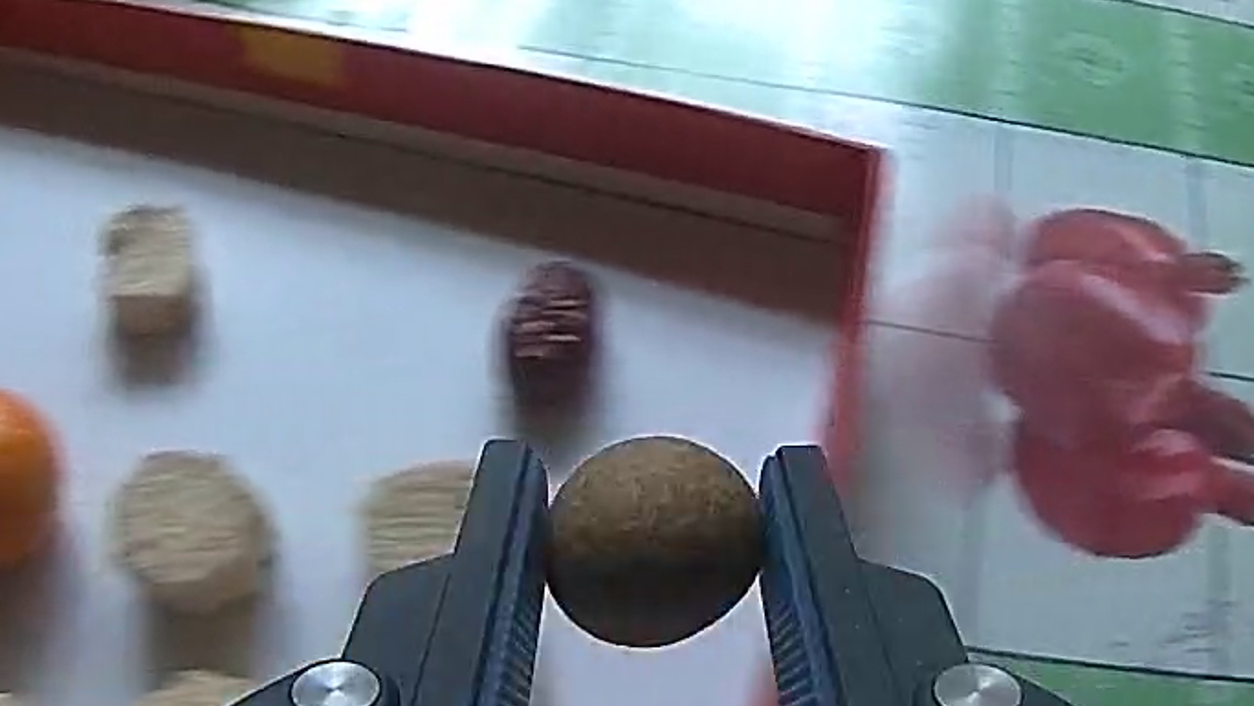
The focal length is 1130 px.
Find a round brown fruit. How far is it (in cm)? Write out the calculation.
Position in the image: (655, 527)
Edges: (655, 437), (655, 646)
Apparent size = 646 - 437 = 209 px
Real size ~ 2.2 cm
Depth = focal length * real size / apparent size = 1130 * 2.2 / 209 = 11.9 cm
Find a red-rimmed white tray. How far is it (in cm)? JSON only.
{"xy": [420, 220], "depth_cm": 24.5}
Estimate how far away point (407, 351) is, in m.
0.220
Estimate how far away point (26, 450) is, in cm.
17.2
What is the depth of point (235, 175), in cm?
25.4
